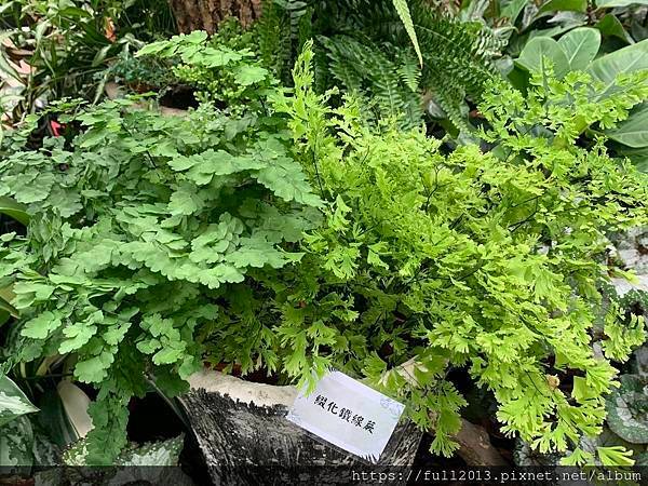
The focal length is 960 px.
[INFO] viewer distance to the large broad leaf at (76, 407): 100 cm.
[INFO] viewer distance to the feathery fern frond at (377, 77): 101 cm.
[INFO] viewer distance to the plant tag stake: 82 cm.
